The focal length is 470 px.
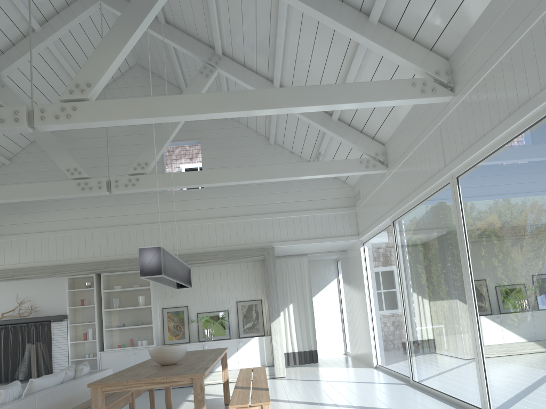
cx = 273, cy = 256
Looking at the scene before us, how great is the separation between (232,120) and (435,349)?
5899 mm

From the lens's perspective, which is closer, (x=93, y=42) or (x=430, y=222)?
(x=430, y=222)

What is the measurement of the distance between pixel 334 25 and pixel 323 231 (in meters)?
4.75

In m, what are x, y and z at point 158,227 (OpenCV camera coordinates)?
(-2.16, -0.54, 8.90)

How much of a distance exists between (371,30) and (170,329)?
21.0 feet

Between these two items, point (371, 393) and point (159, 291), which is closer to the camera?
point (371, 393)

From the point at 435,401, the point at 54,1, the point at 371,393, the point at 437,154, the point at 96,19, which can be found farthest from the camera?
the point at 96,19

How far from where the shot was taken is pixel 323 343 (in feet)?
38.7

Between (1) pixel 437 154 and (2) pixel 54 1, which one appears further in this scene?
(2) pixel 54 1

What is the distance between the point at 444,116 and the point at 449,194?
79 centimetres

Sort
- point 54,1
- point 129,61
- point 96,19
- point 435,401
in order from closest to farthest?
point 435,401 < point 54,1 < point 96,19 < point 129,61

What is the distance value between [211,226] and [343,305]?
4.58 m

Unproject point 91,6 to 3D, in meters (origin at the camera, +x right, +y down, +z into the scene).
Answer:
(-2.69, -3.72, 6.98)

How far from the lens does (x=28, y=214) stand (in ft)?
29.1

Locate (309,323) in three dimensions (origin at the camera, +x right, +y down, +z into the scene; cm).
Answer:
(78, 145, 1008)

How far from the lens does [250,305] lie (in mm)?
9119

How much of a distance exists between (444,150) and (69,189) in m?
4.97

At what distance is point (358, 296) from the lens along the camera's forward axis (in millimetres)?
9576

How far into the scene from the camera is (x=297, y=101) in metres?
4.46

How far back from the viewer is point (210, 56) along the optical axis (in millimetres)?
6943

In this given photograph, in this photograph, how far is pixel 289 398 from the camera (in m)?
6.48

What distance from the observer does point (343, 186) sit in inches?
359

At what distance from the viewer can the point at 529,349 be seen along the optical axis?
369cm
